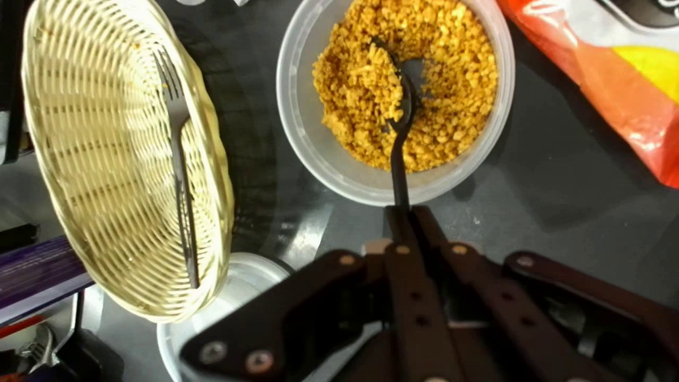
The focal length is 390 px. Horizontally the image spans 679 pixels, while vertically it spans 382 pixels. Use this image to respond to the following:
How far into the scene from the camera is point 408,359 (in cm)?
7.3

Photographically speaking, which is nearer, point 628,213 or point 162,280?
point 628,213

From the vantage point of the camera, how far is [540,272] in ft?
0.371

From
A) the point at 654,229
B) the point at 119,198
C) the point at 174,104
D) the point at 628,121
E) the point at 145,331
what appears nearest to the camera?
the point at 628,121

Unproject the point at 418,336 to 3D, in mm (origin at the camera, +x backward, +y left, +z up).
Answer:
(-80, -16, -30)

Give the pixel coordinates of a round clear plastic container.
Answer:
[366, 191]

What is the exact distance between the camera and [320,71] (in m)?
0.215

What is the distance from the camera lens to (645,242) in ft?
0.643

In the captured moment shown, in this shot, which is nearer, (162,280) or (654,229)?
(654,229)

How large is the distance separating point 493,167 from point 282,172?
0.457 feet

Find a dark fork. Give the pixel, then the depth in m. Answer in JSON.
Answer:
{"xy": [180, 165], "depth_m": 0.274}

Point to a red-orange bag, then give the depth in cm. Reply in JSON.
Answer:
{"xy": [599, 79], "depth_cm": 15.7}

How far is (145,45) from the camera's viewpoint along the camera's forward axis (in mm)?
290

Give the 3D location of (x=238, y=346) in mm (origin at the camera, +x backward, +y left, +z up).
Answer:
(-84, 22, -34)

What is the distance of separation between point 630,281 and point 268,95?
23.8cm

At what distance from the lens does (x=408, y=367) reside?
0.071m

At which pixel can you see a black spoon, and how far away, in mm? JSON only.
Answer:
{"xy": [399, 167], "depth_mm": 180}

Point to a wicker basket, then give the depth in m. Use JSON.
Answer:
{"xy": [96, 159], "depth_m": 0.306}

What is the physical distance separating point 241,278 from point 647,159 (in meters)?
0.266

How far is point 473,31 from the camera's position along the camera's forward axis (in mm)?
188

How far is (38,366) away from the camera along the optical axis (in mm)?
419

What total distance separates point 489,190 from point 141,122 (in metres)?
0.264
